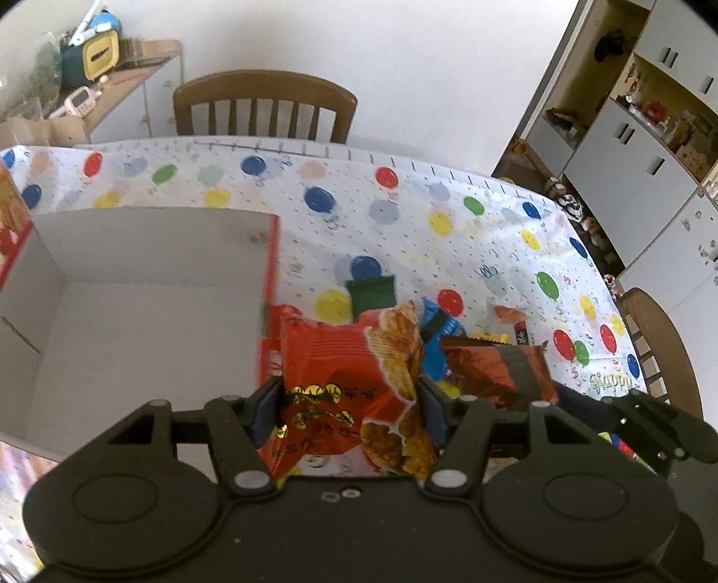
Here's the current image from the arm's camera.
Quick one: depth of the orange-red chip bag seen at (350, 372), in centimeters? 12.7 cm
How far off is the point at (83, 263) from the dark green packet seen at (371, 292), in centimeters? 31.2 cm
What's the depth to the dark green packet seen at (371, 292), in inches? 12.3 in
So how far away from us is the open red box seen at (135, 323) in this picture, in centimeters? 28.8 cm
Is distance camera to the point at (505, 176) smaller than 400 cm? yes
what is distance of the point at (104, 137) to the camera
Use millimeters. 484 mm
